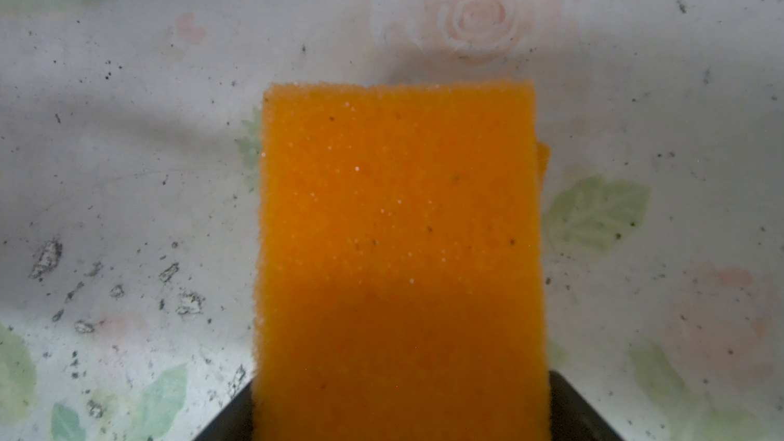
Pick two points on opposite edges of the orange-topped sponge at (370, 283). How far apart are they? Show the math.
Physical size ~ 6.8 cm
Opposite edges: (257, 283), (541, 283)
Size in the image = 541 - 257 = 284 px
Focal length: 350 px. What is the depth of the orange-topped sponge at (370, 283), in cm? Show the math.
Depth = focal length * physical size / size in the image = 350 * 6.8 / 284 = 8.4 cm
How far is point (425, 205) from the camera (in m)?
0.084
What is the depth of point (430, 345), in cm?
8.0
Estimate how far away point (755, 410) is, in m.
0.133
